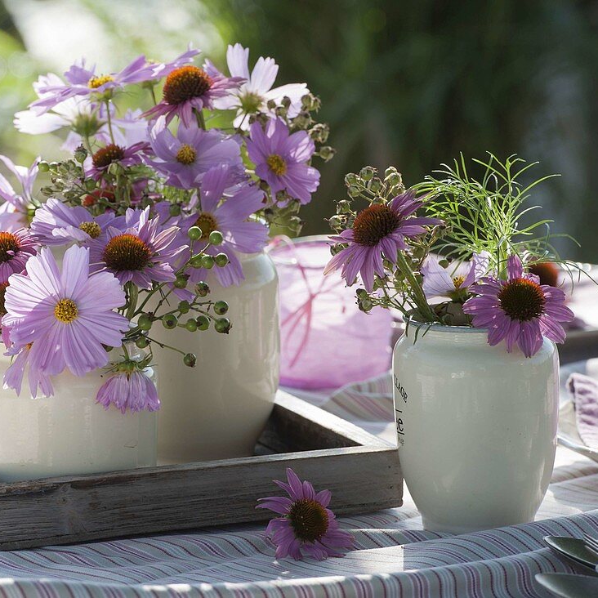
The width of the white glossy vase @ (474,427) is 9.9 cm.
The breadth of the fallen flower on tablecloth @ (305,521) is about 5.9 cm.
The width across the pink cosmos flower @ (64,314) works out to 7.7 cm.
